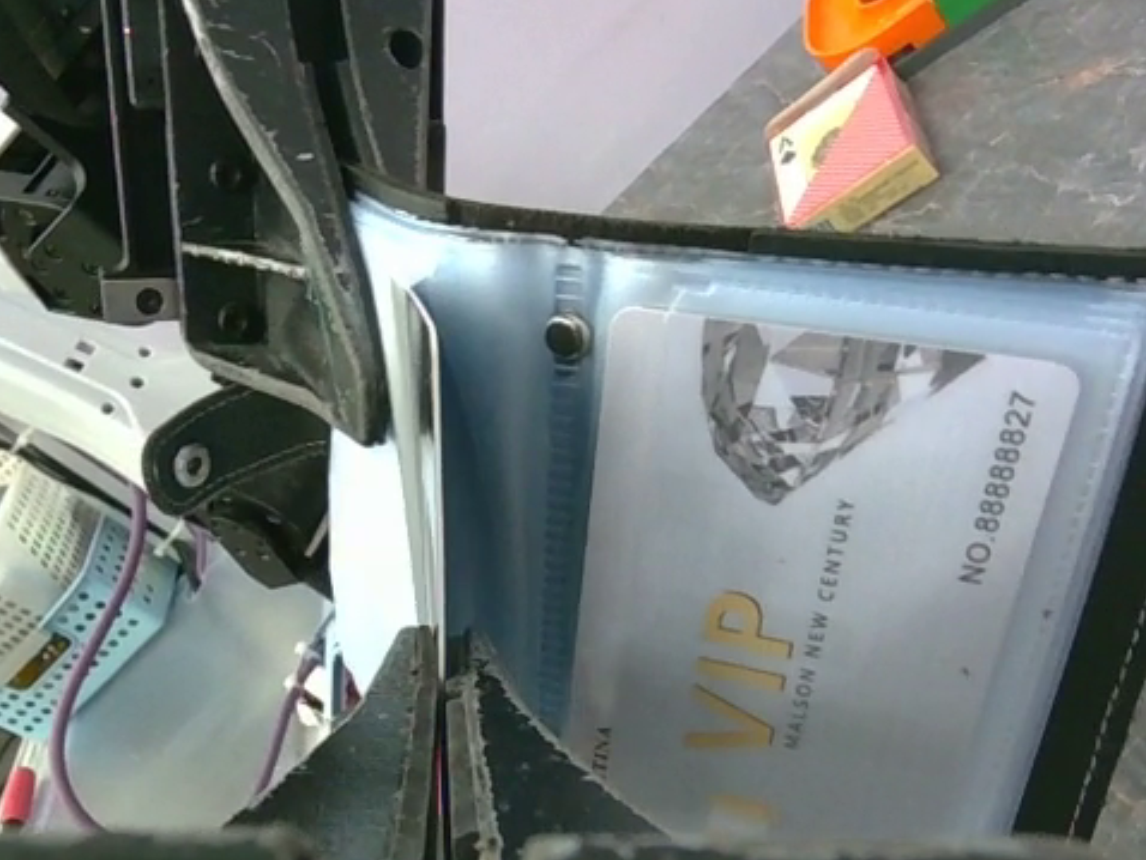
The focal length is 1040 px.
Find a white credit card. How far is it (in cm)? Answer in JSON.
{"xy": [823, 461], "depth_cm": 13.3}
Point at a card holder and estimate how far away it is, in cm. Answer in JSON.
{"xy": [612, 322], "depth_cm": 13.8}
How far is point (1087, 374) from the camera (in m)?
0.12
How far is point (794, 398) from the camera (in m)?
0.13
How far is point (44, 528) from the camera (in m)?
0.82
